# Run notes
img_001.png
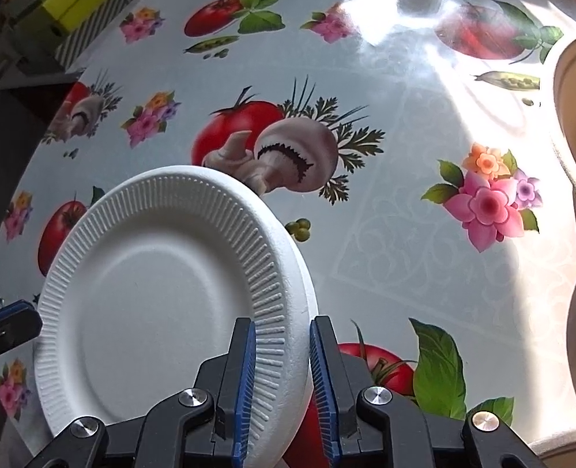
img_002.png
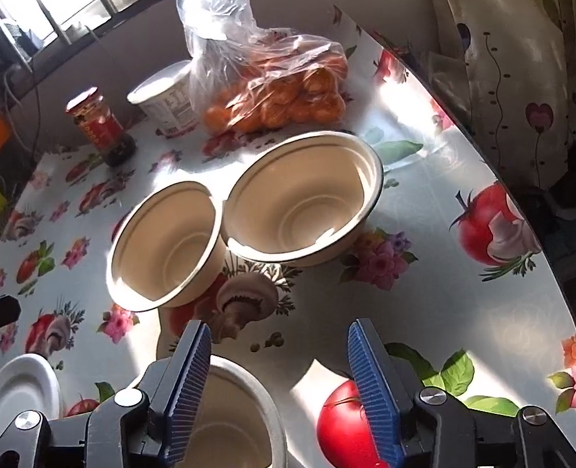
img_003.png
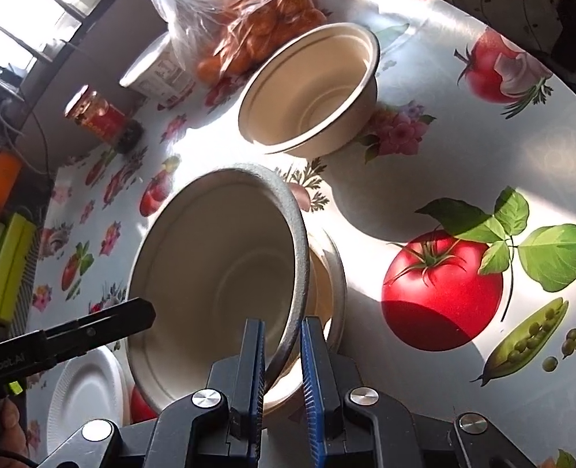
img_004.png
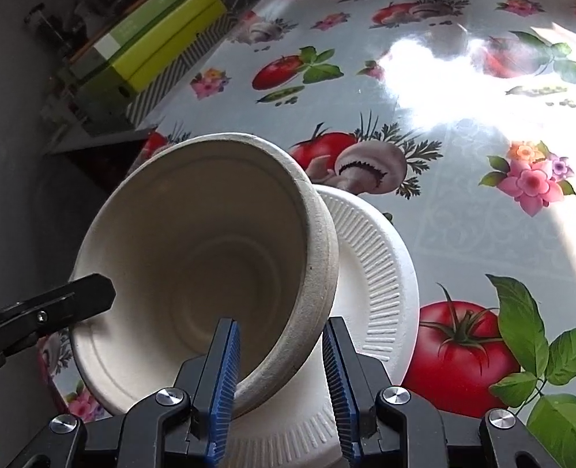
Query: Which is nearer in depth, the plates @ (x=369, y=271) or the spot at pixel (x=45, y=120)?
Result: The plates @ (x=369, y=271)
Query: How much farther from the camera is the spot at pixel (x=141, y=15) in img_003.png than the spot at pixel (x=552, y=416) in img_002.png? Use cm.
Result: 44.1 centimeters
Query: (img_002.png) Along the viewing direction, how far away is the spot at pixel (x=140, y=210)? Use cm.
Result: 32.9 centimeters
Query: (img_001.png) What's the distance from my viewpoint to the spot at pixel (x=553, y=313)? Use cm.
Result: 12.1 centimeters
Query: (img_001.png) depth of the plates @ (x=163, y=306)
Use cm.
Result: 15.7 centimeters
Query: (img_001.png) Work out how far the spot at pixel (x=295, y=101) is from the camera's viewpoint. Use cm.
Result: 21.5 centimeters
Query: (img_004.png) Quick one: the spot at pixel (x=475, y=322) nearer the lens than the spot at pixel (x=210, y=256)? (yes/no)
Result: Yes
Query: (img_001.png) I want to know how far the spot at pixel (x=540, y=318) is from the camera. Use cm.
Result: 12.3 centimeters
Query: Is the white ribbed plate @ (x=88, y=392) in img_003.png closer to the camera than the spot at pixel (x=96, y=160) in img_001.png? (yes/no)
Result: No
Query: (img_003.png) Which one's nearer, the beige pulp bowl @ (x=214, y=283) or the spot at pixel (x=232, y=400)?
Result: The spot at pixel (x=232, y=400)
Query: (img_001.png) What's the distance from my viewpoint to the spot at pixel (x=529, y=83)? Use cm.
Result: 16.7 centimeters
